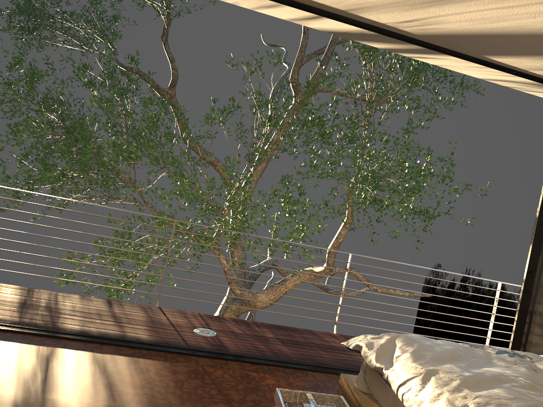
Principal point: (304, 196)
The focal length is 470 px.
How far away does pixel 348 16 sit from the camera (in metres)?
3.23

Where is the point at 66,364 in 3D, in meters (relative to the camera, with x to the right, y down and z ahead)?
(-1.33, 0.94, 2.61)

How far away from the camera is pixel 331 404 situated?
2.58ft

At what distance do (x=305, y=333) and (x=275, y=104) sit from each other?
34.3ft

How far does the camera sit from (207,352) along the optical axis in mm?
3232

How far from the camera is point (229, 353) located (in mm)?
3273

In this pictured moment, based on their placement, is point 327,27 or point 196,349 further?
point 327,27

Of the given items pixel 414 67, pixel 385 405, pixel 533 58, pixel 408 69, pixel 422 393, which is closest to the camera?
pixel 422 393

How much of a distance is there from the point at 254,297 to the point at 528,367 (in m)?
9.23

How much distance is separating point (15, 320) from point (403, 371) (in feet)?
8.30

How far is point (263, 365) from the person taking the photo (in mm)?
3223

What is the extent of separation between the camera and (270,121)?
7075 millimetres

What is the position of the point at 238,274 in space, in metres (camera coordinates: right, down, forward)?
(-1.72, 2.03, 12.21)

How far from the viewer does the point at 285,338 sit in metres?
3.91

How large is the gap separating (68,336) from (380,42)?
316 cm

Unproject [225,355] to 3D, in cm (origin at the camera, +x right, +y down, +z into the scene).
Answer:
(-55, 110, 324)

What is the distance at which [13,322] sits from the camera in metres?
3.03

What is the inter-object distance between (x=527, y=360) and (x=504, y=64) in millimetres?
2126

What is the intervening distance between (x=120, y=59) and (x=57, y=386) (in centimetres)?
995

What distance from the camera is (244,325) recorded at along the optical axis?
4037 mm

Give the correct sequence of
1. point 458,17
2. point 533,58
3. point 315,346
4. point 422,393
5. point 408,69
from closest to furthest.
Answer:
1. point 422,393
2. point 458,17
3. point 533,58
4. point 315,346
5. point 408,69

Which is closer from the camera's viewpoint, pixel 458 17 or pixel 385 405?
pixel 385 405

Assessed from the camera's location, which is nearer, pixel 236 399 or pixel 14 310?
pixel 236 399
